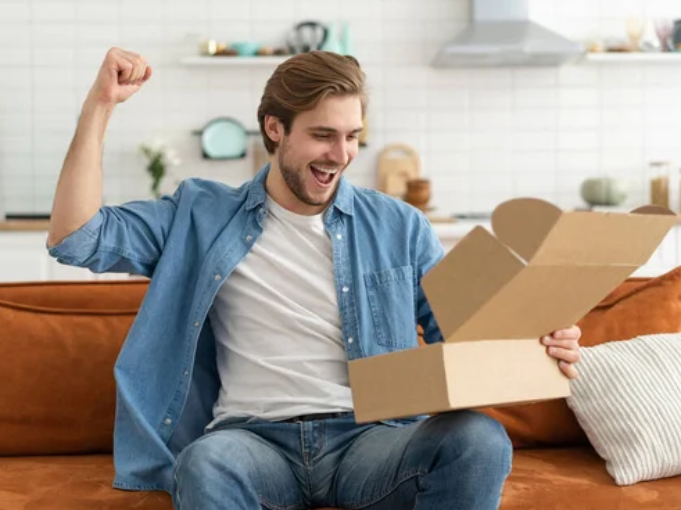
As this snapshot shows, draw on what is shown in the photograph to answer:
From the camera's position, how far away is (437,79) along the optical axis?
5.56m

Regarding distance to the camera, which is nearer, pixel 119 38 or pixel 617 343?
pixel 617 343

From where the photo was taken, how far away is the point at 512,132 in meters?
5.59

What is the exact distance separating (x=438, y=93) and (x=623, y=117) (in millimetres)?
951

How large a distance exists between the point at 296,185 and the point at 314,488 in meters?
0.62

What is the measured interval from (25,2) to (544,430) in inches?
157

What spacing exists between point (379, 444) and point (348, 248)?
0.44 m

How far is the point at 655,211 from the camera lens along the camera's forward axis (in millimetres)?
1677

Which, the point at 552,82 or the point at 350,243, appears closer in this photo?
the point at 350,243

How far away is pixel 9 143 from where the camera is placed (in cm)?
551

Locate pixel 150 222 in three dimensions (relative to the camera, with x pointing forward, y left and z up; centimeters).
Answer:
(224, 39, 7)

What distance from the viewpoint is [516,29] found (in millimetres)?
5224

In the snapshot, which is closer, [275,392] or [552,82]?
[275,392]

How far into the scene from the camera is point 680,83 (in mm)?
5572

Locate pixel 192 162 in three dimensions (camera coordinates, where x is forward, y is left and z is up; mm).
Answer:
(5553, 749, 466)

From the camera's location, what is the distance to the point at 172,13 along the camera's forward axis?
216 inches

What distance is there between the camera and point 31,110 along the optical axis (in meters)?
5.51

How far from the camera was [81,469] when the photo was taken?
231 cm

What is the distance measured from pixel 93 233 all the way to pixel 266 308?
38cm

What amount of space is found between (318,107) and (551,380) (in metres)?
0.74

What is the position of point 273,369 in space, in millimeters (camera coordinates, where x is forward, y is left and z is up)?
(2184, 132, -227)
